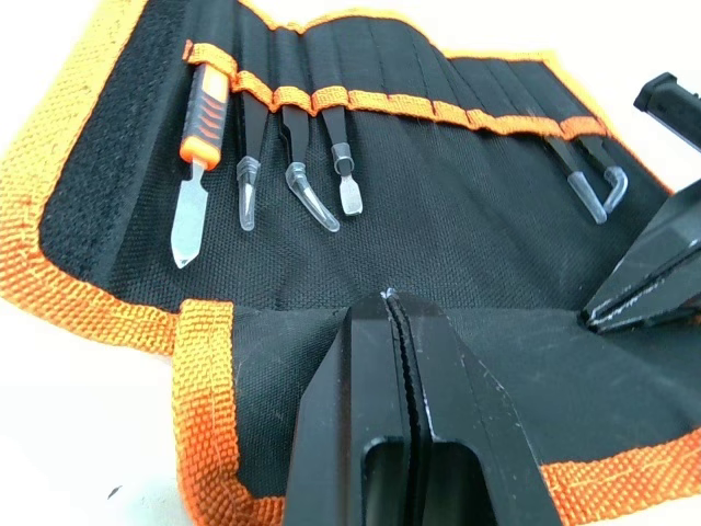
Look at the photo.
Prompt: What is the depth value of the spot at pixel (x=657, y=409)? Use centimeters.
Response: Approximately 10.0 cm.

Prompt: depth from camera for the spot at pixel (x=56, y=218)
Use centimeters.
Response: Depth: 8.8 cm.

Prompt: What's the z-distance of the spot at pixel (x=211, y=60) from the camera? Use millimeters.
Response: Looks like 141 mm.

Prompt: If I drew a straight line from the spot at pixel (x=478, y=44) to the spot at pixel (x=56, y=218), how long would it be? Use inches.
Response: About 8.5 in apart.

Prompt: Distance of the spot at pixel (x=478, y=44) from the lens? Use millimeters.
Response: It's roughly 225 mm from the lens.

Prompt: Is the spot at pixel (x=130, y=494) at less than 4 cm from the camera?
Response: no

